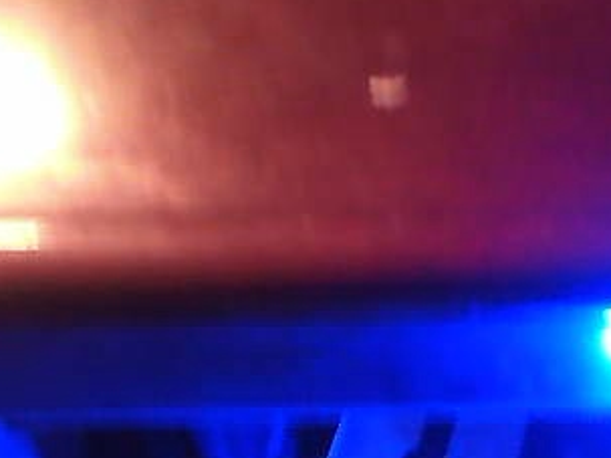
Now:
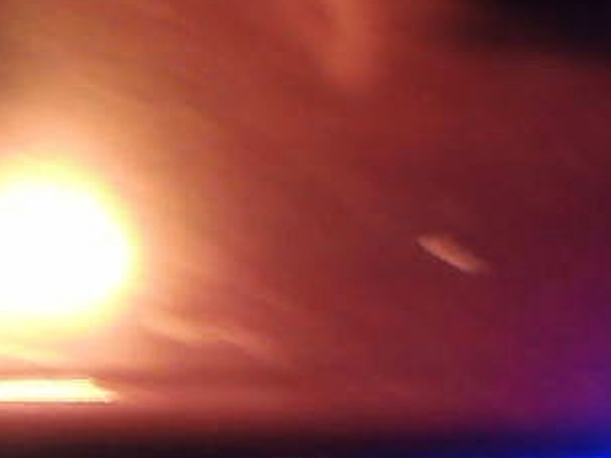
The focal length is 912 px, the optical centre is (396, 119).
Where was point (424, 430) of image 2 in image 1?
[377, 269]
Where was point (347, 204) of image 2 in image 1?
[291, 40]
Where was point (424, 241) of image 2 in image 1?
[374, 77]
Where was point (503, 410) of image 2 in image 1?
[458, 247]
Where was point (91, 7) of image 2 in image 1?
out of view
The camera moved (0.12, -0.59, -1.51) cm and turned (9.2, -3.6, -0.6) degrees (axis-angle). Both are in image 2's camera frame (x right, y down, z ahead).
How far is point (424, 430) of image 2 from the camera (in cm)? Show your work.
Same point in image 1: (377, 269)
Lens distortion: small
Corrected for the turn = (377, 269) rotated by (-9.2, 3.6, 0.6) degrees = (432, 425)
Disparity in x = 432 − 424 = 8 px, too small to triangulate
Depth by eye ≈ 19.4 cm
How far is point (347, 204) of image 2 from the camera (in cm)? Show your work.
Same point in image 1: (291, 40)
Lens distortion: small
Corrected for the turn = (291, 40) rotated by (-9.2, 3.6, 0.6) degrees = (349, 186)
Disparity in y = 186 − 204 = -18 px
Pixels from centre = 186 − 119 = 67 px
Depth = (focal length × move down − pixels from centre × move ahead) / disparity = (912 × (-0.59) − 67 × (-1.51)) / (-18) = (-538.08 − (-101.17)) / (-18) = -436.91 / (-18) = 24.3 cm
